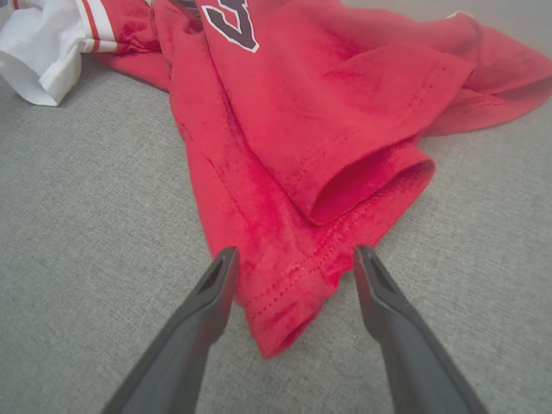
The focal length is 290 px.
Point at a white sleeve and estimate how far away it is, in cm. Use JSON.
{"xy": [32, 61], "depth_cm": 18.1}
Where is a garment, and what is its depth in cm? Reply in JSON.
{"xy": [311, 84], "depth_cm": 14.9}
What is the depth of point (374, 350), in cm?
10.3
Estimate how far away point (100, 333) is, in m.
0.120
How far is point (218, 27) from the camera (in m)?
0.172
